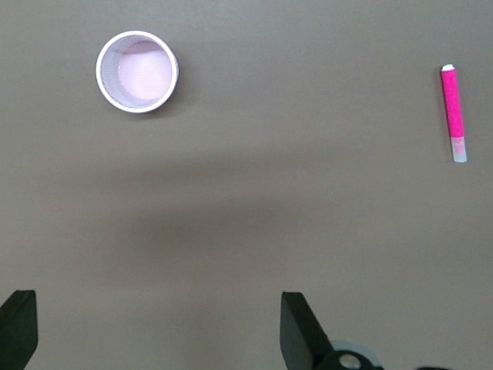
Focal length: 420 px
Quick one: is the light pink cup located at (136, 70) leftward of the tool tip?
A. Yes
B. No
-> A
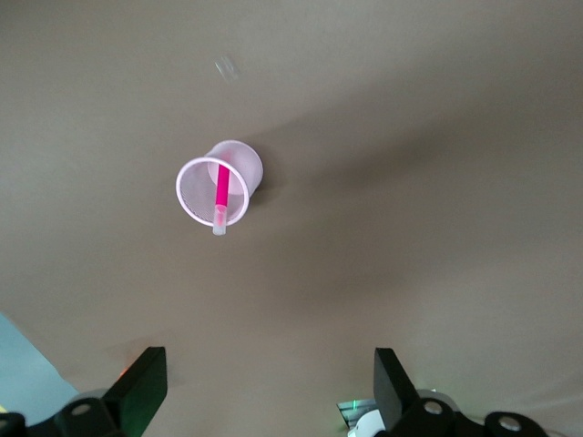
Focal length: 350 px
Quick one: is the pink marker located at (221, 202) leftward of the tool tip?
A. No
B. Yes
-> B
